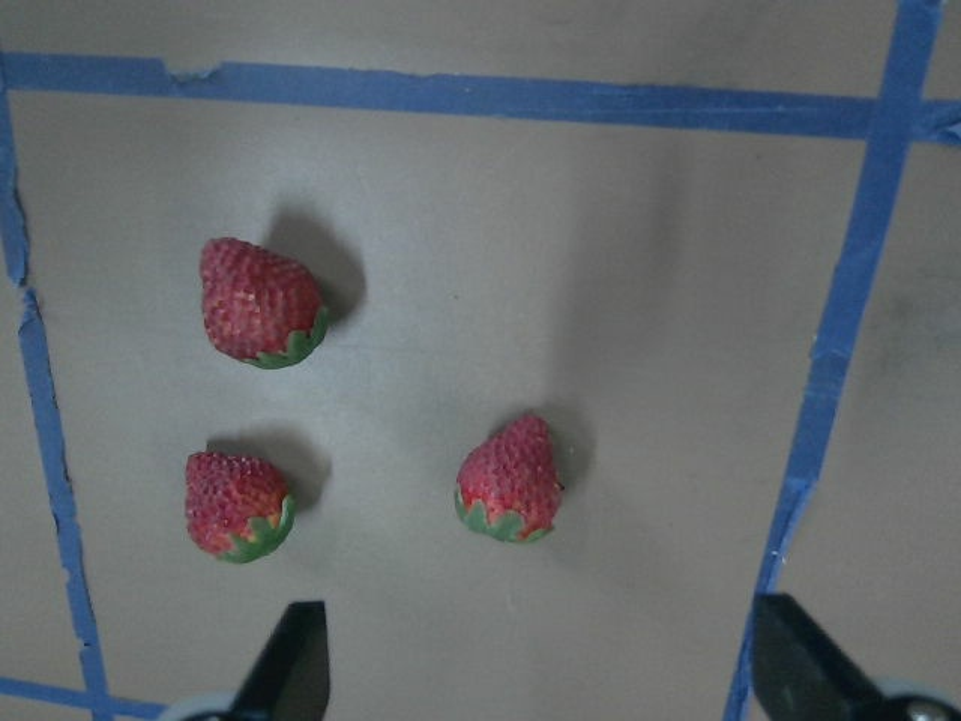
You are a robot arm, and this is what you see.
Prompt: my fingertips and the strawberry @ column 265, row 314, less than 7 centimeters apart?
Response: Nope.

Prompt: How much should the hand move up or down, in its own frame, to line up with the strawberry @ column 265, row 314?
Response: Up: 6.8 centimeters.

